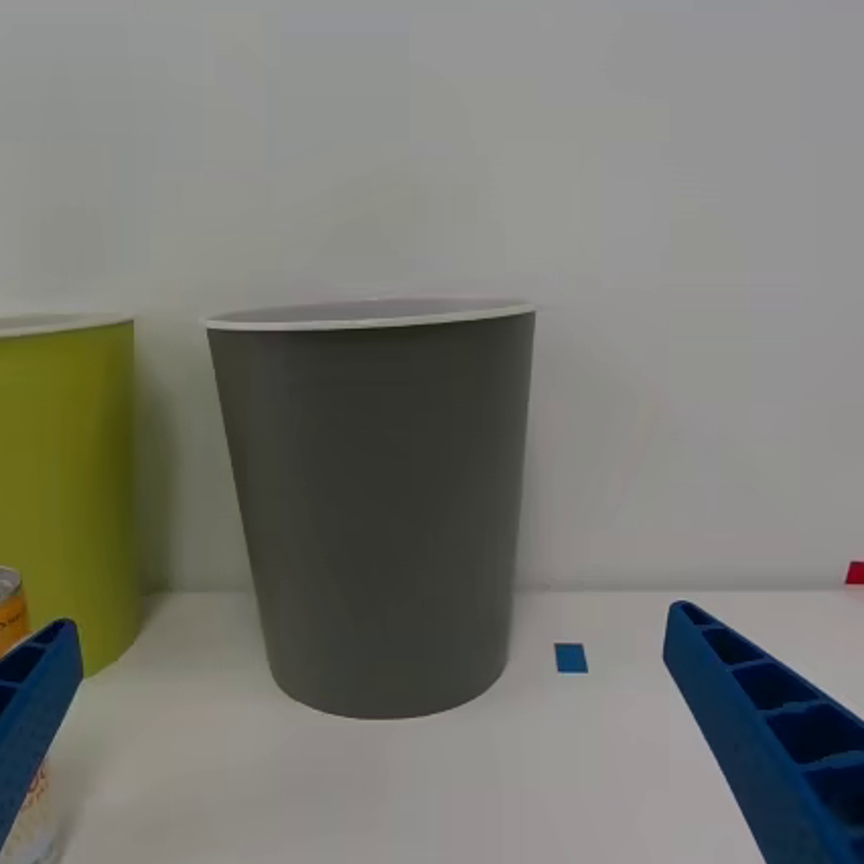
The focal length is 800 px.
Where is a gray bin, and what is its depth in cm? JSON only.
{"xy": [378, 489], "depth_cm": 41.7}
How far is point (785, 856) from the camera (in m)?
0.105
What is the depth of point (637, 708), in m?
0.453
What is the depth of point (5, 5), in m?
0.555
